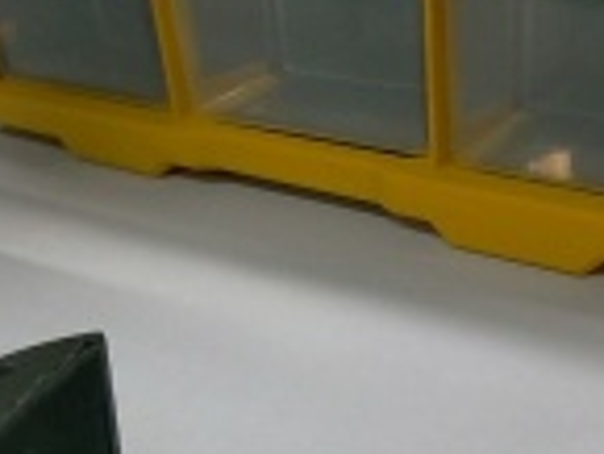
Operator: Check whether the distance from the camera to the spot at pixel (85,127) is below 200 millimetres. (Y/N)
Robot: N
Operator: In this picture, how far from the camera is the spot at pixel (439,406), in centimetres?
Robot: Around 23.5 centimetres
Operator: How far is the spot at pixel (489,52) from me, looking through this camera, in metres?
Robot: Around 0.291 metres
